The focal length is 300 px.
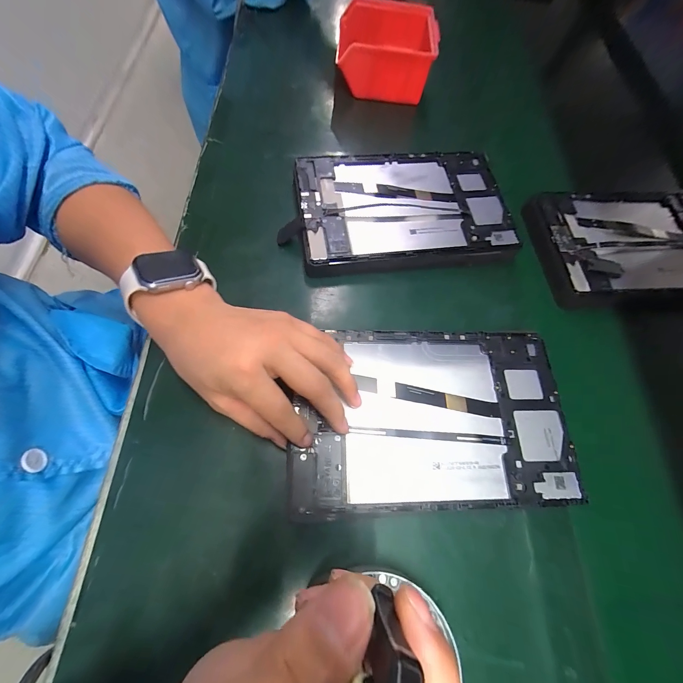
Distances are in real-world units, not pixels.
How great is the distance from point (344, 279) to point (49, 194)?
0.882ft

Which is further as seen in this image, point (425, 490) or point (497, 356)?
point (497, 356)

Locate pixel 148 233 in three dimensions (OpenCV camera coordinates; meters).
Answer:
(-0.177, -0.100, 0.278)

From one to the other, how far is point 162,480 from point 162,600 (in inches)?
3.21

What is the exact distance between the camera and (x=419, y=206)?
33.5 centimetres

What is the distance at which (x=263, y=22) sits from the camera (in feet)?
1.69

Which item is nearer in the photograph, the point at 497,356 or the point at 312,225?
the point at 497,356

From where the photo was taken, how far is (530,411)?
10.58 inches

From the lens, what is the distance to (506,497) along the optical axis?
24.1 centimetres

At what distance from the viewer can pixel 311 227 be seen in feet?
1.05

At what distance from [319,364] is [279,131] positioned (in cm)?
37.2

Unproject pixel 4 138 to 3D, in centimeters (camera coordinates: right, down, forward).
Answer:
(-25.6, -15.4, 23.0)

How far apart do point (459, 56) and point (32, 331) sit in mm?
780

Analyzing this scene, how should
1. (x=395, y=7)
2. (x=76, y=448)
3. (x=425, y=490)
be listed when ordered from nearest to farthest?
(x=425, y=490), (x=76, y=448), (x=395, y=7)

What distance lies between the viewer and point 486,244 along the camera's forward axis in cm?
33.3

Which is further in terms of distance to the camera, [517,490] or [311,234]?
[311,234]

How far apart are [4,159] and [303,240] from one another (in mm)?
240

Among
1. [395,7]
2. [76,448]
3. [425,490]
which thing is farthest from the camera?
[395,7]

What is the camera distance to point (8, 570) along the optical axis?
25.1cm

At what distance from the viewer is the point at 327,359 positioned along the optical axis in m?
0.23

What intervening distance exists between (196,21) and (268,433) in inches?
30.45

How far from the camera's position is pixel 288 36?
20.70 inches

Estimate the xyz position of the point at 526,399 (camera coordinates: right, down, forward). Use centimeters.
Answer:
(16.7, 5.2, 27.3)
